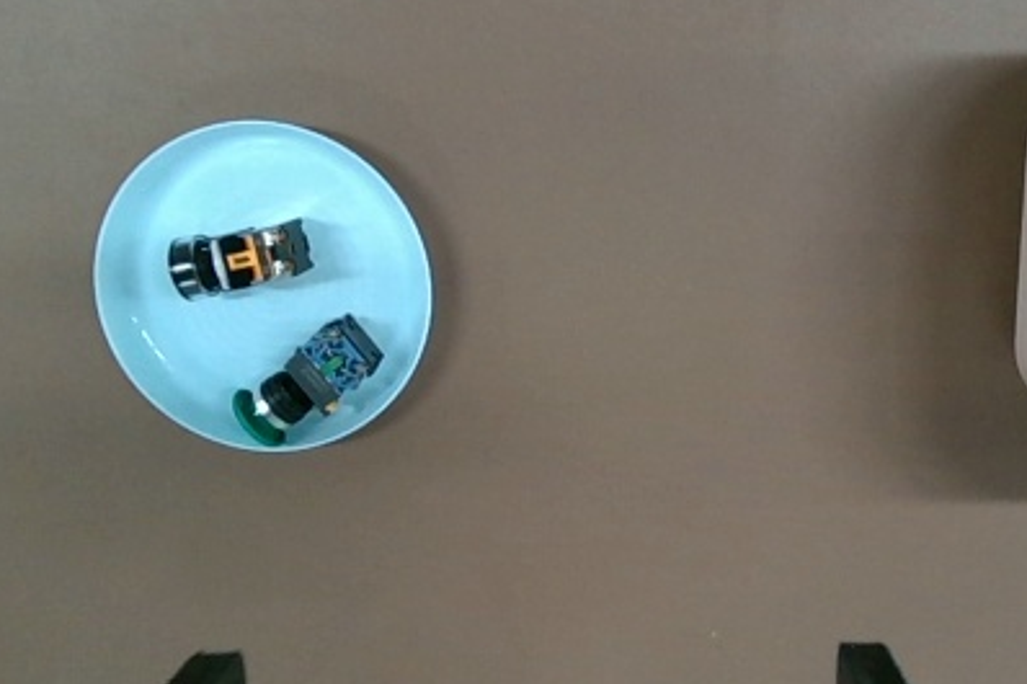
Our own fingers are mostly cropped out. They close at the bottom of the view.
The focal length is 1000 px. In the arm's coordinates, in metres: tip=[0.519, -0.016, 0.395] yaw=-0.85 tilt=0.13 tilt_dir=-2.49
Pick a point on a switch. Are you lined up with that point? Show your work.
Switch: pixel (238, 259)
Where the gripper would land: (599, 244)
Offset right in the picture ≈ -0.188 m
Offset up in the picture ≈ 0.003 m
Picture right, in the arm's axes = (cos(yaw), sin(yaw)) = (cos(-0.85), sin(-0.85)) = (0.660, -0.751)
Picture up, in the arm's axes = (-sin(yaw), cos(yaw)) = (0.751, 0.660)
Move = offset right · picture right + offset up · picture up = -0.188 · (0.660, -0.751) + 0.003 · (0.751, 0.660) = (-0.122, 0.143) m
New position = tip + move = (0.519, -0.016) + (-0.122, 0.143) = (0.397, 0.127) m
Length of the move = √((-0.122)² + 0.143²) = 0.188 m
Lined up (within 0.02 m)? 0.188 ≥ 0.02, so no
